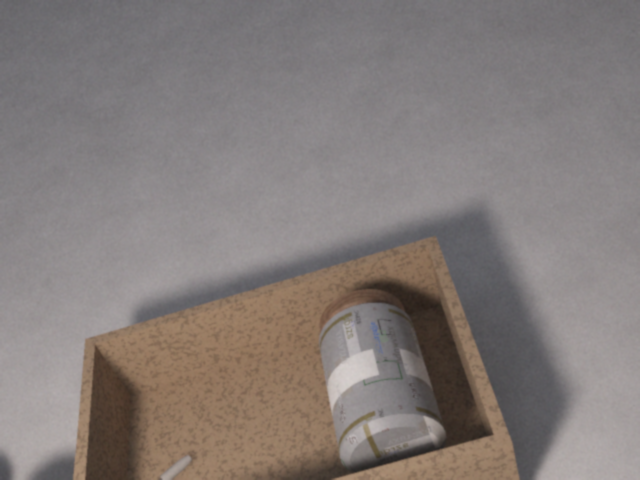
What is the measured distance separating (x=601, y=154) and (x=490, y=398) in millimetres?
347

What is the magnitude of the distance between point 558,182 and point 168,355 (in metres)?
0.391

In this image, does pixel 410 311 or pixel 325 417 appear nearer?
pixel 325 417

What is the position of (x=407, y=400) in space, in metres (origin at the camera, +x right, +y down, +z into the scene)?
(0.060, 0.109, 0.585)

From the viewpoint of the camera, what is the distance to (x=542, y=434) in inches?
24.53

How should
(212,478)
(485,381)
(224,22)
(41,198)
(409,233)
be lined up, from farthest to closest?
(224,22) → (41,198) → (409,233) → (212,478) → (485,381)

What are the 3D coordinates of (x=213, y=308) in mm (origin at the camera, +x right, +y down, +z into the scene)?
(-86, 56, 696)

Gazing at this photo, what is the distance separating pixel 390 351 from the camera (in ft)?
2.026

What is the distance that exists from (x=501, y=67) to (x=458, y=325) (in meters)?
0.436

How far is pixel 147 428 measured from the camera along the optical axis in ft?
2.357

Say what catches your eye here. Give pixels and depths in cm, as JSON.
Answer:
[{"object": "jar", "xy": [377, 382], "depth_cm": 59.6}]

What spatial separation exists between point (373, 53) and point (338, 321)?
0.494 meters

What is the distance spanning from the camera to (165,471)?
673 mm

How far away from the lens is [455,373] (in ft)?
2.222

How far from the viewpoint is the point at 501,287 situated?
731 mm

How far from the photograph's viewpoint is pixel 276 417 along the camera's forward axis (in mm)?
692

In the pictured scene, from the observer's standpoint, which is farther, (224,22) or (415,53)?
(224,22)

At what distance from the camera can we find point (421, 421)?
1.901ft
